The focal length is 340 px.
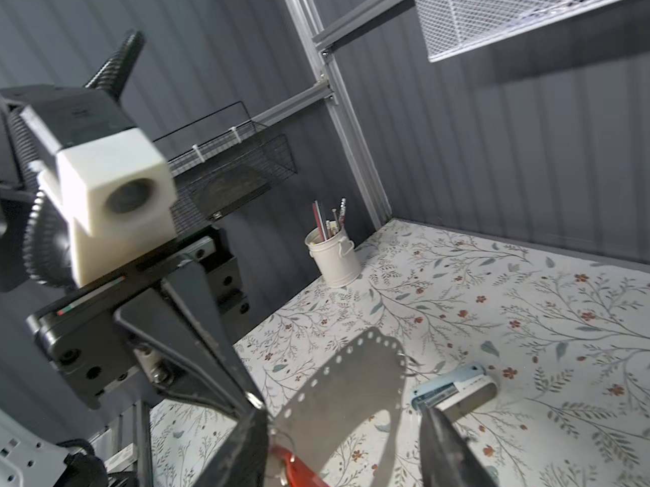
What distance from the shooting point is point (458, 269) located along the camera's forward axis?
25.13 inches

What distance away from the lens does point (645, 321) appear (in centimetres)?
39.9

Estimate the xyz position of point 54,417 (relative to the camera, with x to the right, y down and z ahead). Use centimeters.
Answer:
(-53.2, 32.1, 71.2)

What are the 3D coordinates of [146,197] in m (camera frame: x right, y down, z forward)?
(-0.075, -0.019, 0.148)

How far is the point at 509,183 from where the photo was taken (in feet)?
1.986

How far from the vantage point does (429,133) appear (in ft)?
2.290

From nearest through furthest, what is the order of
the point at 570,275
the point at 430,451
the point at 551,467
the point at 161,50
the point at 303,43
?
the point at 430,451, the point at 551,467, the point at 570,275, the point at 161,50, the point at 303,43

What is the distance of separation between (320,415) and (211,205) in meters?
0.561

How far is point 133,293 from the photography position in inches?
6.92

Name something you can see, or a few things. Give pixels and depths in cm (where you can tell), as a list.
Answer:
- red key (315, 486)
- pale blue stapler (453, 392): 41.5 cm

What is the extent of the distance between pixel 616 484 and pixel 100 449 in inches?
32.22

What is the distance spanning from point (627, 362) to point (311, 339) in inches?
18.98

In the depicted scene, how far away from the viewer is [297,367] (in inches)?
24.76

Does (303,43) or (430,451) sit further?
(303,43)

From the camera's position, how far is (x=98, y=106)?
138 mm

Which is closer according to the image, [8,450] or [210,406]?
[210,406]

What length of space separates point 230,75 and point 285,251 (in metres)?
0.400

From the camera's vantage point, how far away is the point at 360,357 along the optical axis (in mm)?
172
